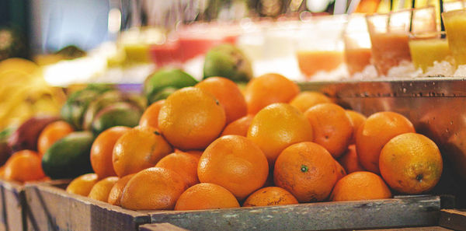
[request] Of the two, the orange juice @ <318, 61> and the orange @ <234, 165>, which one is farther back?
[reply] the orange juice
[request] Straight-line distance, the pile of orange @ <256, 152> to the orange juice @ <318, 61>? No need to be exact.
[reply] 20 inches
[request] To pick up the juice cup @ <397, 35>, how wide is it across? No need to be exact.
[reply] 3 inches
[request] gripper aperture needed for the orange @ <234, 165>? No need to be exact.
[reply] 3 inches
